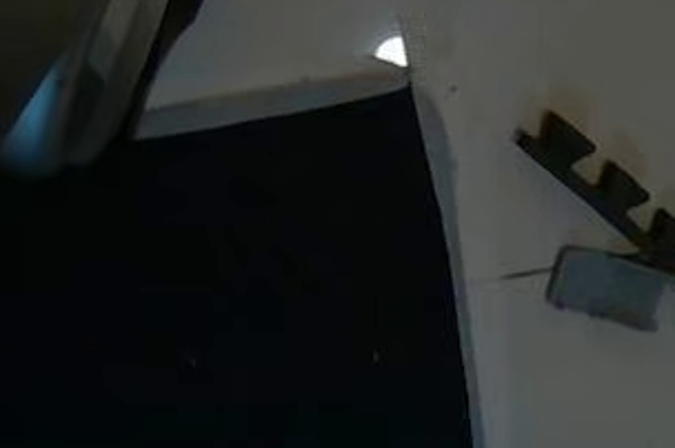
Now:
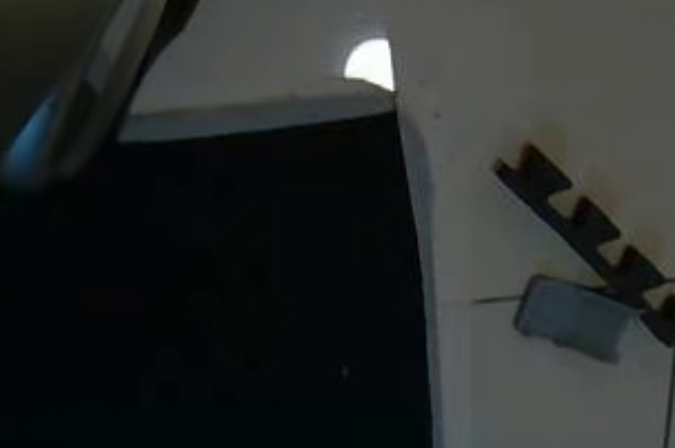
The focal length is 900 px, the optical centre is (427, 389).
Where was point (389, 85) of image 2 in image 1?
[402, 61]
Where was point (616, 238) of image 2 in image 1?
[645, 201]
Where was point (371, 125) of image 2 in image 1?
[387, 103]
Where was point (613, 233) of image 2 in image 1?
[643, 197]
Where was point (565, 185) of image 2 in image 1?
[588, 149]
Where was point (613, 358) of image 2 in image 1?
[651, 326]
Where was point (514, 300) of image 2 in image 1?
[544, 272]
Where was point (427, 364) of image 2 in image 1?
[460, 345]
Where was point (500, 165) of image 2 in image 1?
[520, 134]
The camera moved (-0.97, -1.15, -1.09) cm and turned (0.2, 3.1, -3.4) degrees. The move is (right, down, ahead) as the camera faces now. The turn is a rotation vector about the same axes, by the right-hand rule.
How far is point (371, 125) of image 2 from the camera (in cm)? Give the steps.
In image 1: (387, 103)
Lens distortion: small
Without the rotation = (387, 103) rotated by (-0.2, -3.1, 3.4) degrees = (355, 102)
Disparity in y = 102 - 125 = -23 px
Pixels from centre = 102 - 389 = -287 px
Depth = (focal length * move down - pixels from centre * move ahead) / disparity = (900 * (-1.15) - (-287) * (-1.09)) / (-23) = (-1035 - 312.83) / (-23) = -1347.83 / (-23) = 58.6 cm
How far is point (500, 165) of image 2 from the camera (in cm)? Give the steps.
In image 1: (520, 134)
Lens distortion: small
Without the rotation = (520, 134) rotated by (-0.2, -3.1, 3.4) degrees = (486, 143)
Disparity in y = 143 - 165 = -22 px
Pixels from centre = 143 - 389 = -246 px
Depth = (focal length * move down - pixels from centre * move ahead) / disparity = (900 * (-1.15) - (-246) * (-1.09)) / (-22) = (-1035 - 268.14) / (-22) = -1303.14 / (-22) = 59.2 cm
